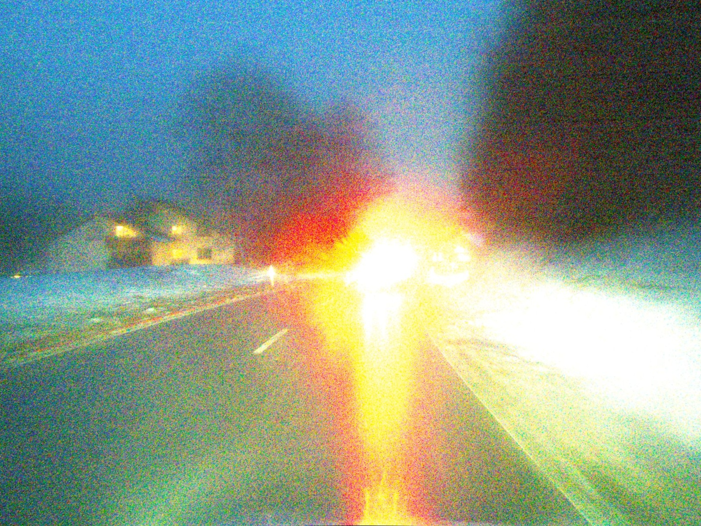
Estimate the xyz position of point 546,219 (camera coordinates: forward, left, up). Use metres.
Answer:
(27.45, -7.62, 1.60)

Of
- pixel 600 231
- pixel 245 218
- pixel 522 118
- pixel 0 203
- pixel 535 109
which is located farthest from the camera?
pixel 245 218

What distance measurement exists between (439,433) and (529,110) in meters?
20.1

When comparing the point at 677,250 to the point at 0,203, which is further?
the point at 0,203

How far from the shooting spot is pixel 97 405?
7.44 meters

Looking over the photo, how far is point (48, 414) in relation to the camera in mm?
6908

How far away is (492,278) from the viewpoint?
90.4 ft

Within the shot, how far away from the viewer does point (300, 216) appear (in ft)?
174

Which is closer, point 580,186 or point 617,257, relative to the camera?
point 617,257

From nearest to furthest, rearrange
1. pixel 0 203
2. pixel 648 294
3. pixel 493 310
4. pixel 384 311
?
pixel 648 294 → pixel 493 310 → pixel 384 311 → pixel 0 203

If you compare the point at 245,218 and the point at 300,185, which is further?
the point at 245,218

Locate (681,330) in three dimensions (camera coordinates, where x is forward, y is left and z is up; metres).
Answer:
(8.95, -4.20, -0.82)

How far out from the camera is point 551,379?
28.9 feet

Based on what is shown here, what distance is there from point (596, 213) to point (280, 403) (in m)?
13.8

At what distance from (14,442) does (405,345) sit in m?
7.92

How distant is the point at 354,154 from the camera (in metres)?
61.7

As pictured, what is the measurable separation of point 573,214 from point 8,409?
17.5 meters

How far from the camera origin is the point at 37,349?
11.0m

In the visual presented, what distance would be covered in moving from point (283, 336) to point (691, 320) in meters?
7.73

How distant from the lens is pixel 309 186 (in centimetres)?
5247

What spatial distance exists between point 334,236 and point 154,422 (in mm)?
60816

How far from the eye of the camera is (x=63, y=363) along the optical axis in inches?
403

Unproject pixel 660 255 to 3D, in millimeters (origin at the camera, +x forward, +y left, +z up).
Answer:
(12217, -5378, 121)
